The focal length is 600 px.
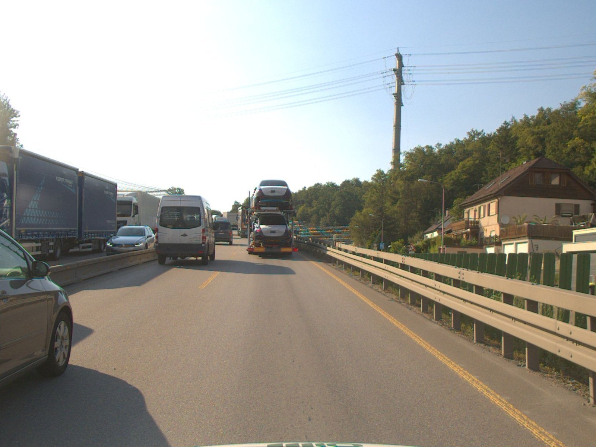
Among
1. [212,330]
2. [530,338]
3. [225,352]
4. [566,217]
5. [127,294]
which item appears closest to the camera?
[530,338]

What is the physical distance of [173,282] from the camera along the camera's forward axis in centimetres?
1592

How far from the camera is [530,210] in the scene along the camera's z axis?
58917mm

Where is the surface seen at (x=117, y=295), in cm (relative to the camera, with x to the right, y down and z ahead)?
(-397, 151, 1313)

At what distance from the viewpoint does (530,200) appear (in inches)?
2321

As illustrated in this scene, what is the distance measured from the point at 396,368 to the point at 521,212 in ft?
185

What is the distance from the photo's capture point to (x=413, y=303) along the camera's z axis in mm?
12310

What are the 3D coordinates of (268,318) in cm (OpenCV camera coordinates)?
(-49, 149, 994)

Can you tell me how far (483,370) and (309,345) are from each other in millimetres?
2254

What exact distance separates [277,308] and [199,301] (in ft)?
5.87

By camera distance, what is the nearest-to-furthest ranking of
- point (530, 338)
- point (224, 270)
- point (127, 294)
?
point (530, 338), point (127, 294), point (224, 270)

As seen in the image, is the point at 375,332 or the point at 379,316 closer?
the point at 375,332

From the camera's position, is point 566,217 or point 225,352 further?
point 566,217

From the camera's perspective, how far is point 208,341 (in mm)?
8078

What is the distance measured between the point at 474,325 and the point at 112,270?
43.1ft

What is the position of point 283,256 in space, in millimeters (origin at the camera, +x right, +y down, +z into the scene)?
(-729, 1535, 29372)

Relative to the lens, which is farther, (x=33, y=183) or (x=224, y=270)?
(x=33, y=183)

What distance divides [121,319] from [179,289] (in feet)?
15.4

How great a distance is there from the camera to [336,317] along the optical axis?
1009 cm

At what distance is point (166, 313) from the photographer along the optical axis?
410 inches

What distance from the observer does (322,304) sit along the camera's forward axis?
38.6 ft

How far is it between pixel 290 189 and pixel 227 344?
21.9 metres

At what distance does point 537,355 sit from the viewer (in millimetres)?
7280
